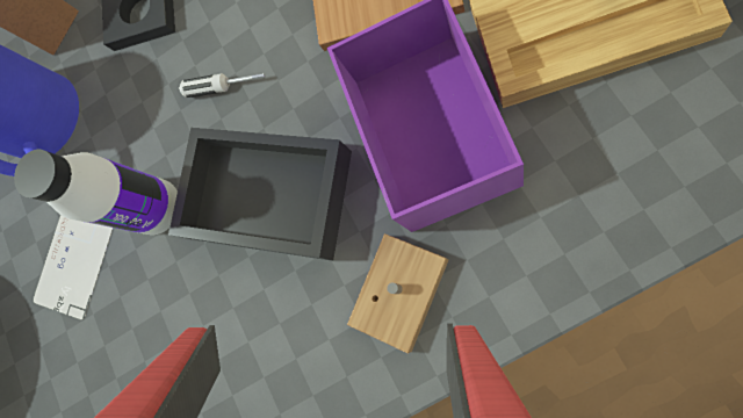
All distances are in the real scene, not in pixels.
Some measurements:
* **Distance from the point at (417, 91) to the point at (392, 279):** 5.3 inches
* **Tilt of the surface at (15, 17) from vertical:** 0°
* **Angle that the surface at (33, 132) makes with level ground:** 90°
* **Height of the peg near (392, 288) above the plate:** 0.6 inches
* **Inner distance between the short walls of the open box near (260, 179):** 4.1 inches
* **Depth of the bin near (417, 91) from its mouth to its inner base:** 2.2 inches
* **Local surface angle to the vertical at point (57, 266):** 90°
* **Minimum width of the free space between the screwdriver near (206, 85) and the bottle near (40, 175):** 2.7 inches
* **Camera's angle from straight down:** 18°
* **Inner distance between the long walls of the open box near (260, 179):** 2.6 inches
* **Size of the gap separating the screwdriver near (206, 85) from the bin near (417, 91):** 2.8 inches
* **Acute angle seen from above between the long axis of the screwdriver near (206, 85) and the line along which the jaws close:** 2°
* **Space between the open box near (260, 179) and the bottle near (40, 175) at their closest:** 0.6 inches
